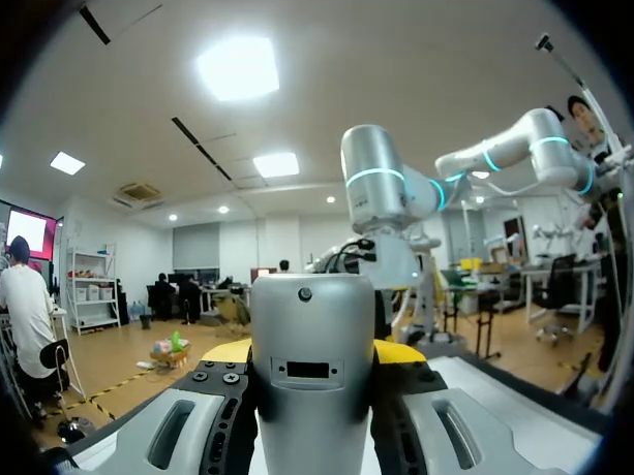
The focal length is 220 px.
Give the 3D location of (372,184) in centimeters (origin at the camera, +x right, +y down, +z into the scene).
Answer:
(8.3, -8.0, 31.2)

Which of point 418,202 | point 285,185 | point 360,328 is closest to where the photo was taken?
point 360,328

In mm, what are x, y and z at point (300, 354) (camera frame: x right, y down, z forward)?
(-6, 41, 69)

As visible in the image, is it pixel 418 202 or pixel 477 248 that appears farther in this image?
pixel 477 248

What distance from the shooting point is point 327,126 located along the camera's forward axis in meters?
2.324

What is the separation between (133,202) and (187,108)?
122.09 inches

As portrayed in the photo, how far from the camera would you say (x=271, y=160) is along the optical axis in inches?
115.94

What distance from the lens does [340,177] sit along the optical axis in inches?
145.32

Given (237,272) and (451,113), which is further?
(237,272)

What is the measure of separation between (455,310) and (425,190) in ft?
7.567

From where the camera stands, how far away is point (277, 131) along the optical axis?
234.3cm

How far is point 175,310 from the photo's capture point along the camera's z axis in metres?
4.300

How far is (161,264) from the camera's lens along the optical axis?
15.169 feet

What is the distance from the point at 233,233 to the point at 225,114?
3434mm

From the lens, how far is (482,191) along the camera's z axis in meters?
3.769

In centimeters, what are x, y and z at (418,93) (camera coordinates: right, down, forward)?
(101.1, -147.1, 168.4)

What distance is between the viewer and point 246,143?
247.4cm

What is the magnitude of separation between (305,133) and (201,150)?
1.363 m

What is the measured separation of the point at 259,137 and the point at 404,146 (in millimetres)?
1944

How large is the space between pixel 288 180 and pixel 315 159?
78.1 cm

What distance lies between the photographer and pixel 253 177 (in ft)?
11.161

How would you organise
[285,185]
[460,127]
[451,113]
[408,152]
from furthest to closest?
[285,185]
[408,152]
[460,127]
[451,113]

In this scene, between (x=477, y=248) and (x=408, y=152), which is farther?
(x=477, y=248)
